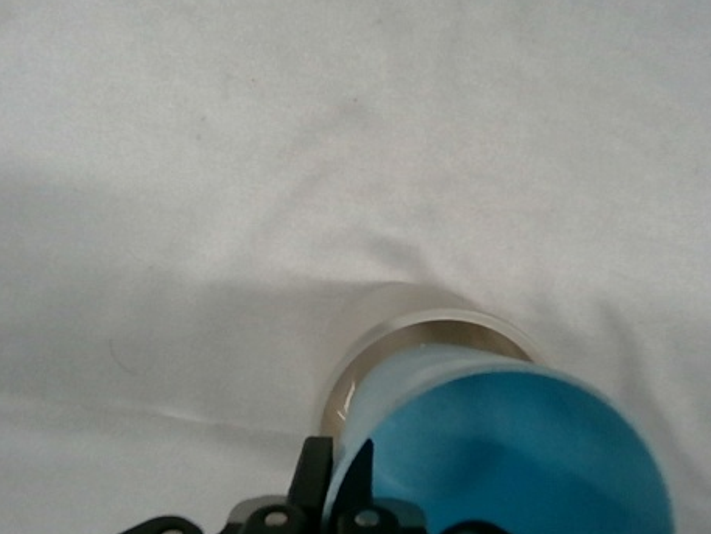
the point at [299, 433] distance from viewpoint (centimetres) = 29.3
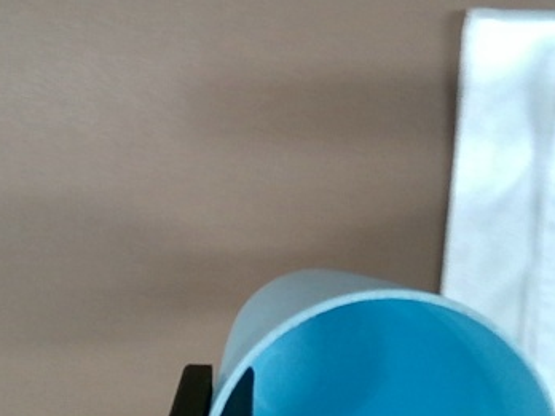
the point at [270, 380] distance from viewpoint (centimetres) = 20.8
